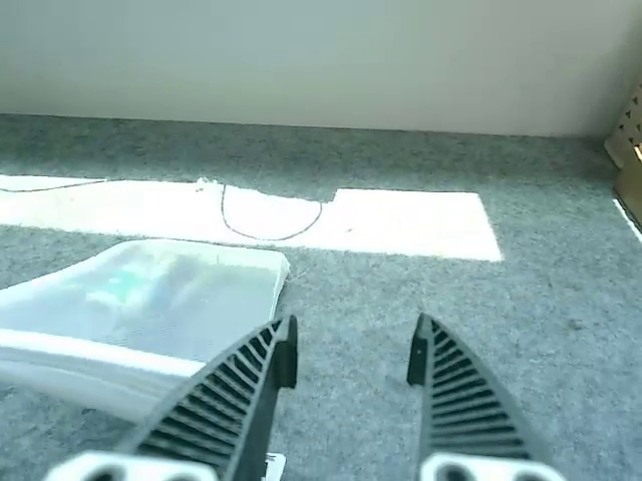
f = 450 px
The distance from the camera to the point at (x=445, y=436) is 0.085 metres.
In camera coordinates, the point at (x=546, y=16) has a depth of 0.436 metres.
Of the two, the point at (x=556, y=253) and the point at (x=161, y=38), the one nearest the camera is the point at (x=556, y=253).
